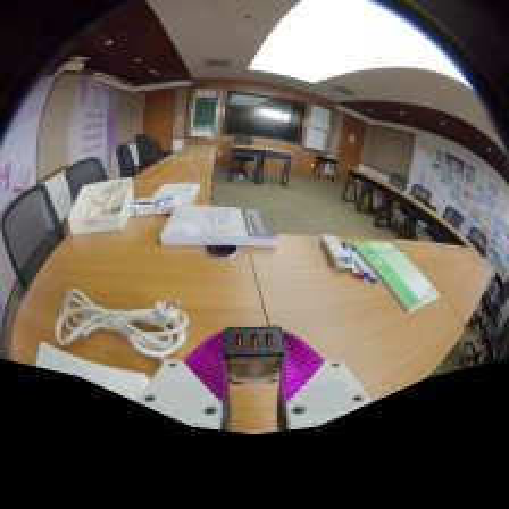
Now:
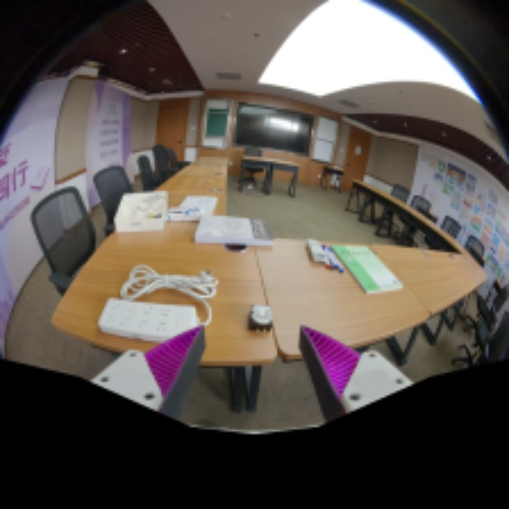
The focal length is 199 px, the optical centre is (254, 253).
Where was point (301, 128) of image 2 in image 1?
[292, 117]
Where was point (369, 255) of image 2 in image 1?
[396, 254]
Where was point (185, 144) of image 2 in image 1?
[172, 135]
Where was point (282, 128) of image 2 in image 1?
[273, 117]
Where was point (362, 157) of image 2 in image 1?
[356, 146]
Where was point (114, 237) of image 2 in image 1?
[68, 242]
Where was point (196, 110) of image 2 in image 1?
[184, 100]
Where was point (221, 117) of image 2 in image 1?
[210, 105]
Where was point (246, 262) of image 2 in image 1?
[237, 275]
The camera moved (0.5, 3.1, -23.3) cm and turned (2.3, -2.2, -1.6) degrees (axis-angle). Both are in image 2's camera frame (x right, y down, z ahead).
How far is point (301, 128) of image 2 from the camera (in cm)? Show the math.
In image 1: (292, 117)
Lens distortion: too large to triangulate
Depth by eye: about 488.4 cm
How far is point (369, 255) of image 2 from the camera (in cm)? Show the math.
In image 1: (396, 254)
Lens distortion: too large to triangulate
Depth by eye: about 75.8 cm
